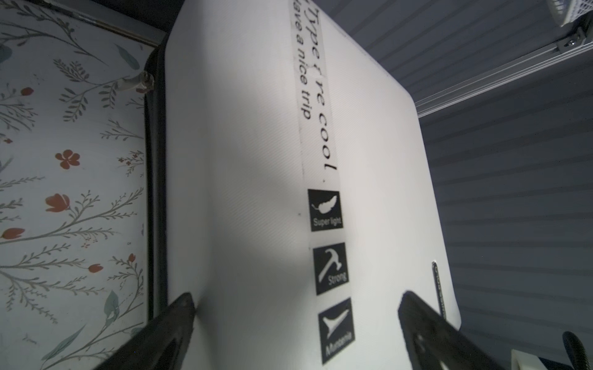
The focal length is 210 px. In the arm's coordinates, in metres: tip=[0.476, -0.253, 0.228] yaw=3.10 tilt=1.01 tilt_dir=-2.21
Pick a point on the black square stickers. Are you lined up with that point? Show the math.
Black square stickers: pixel (330, 269)
Where the gripper would land if lowered vertically: (295, 305)
Gap right in the image ≈ 0.022 m
Gap up in the image ≈ 0.014 m
Image right, in the arm's axes = (cos(yaw), sin(yaw)) = (cos(3.10), sin(3.10)) = (-0.999, 0.042)
Image up, in the arm's axes = (-sin(yaw), cos(yaw)) = (-0.042, -0.999)
Move = gap right · image right + gap up · image up = 0.022 · (-0.999, 0.042) + 0.014 · (-0.042, -0.999) = (-0.023, -0.013) m
New position = tip + move = (0.476, -0.253) + (-0.023, -0.013) = (0.453, -0.266) m
Distance to move = √((-0.023)² + (-0.013)²) = 0.026 m
Lined up (within 0.02 m)? 0.026 ≥ 0.02, so no
